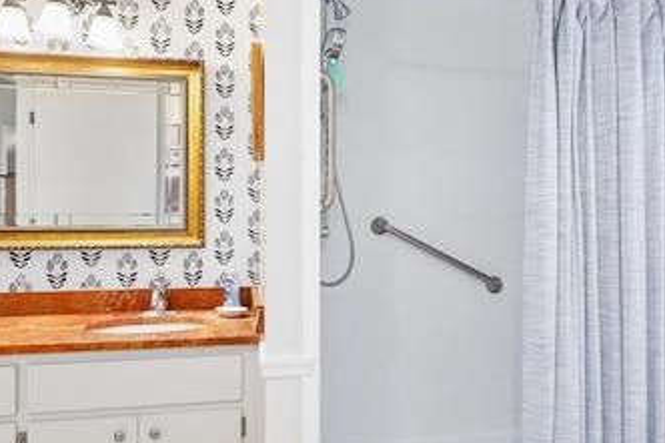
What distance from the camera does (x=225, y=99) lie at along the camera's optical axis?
2.75 m

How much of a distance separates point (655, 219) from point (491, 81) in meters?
1.10

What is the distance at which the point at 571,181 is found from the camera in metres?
2.16

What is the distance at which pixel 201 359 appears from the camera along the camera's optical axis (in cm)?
221

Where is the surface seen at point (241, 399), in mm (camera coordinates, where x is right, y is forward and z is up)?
(-315, 2249, -615)

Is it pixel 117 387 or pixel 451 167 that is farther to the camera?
pixel 451 167

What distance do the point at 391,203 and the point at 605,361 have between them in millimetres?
1143

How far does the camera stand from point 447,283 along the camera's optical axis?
3.02 meters

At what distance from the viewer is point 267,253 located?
6.20ft

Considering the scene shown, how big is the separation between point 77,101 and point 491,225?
6.37 feet

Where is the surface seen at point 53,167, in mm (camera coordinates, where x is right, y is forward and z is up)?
(-1152, 2635, 228)

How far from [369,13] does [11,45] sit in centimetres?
153

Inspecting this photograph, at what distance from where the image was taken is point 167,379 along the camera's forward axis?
219cm

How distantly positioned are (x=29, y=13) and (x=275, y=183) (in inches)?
59.6

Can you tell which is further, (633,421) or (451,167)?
(451,167)

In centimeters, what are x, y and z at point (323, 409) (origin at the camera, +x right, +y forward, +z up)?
(-4, 292, -85)

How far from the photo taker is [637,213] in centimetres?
219

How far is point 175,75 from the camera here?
2.69m

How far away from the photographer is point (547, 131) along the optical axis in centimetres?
213

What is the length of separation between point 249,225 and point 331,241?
38 centimetres

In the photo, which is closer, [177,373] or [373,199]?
[177,373]
